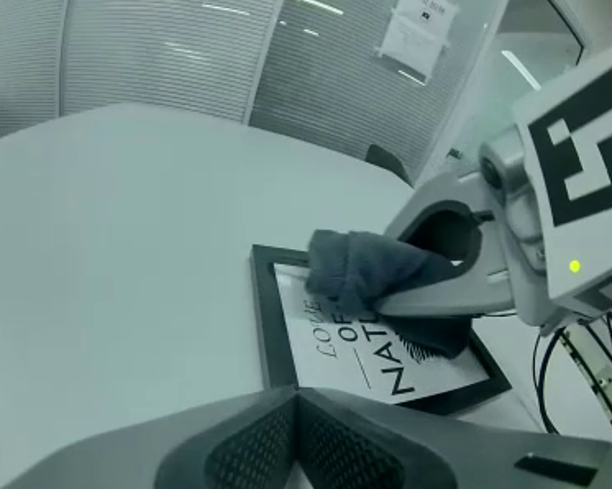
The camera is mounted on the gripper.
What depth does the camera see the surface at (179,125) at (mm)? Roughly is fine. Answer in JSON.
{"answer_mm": 537}
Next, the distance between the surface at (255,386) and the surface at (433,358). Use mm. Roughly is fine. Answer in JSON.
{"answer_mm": 135}
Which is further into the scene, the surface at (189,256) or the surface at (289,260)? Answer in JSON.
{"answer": "surface at (289,260)"}
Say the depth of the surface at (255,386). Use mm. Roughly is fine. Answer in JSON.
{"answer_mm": 110}
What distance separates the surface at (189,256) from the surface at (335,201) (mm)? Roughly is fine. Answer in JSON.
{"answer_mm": 266}
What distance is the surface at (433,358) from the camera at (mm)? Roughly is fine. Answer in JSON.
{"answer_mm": 165}
